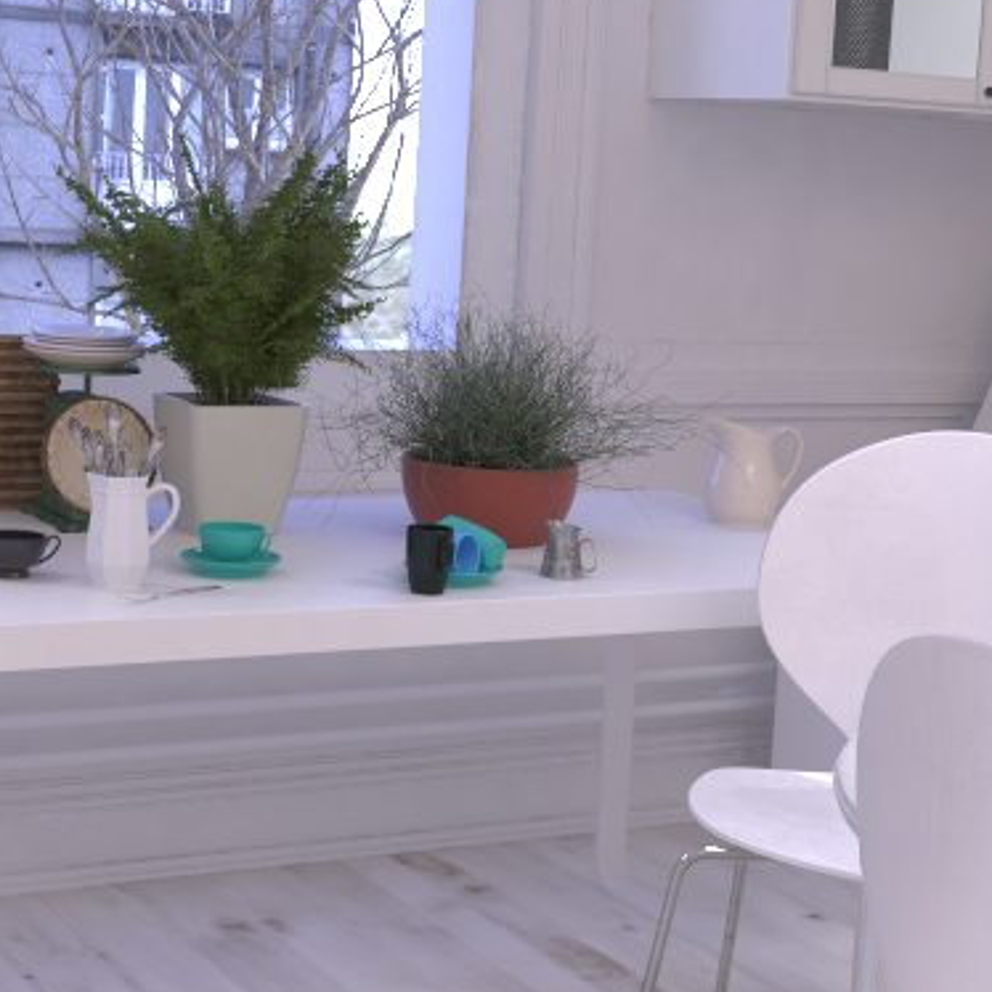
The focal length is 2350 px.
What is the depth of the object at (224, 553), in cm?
279.7
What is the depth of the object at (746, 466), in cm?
339.1
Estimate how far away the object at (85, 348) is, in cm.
309.1
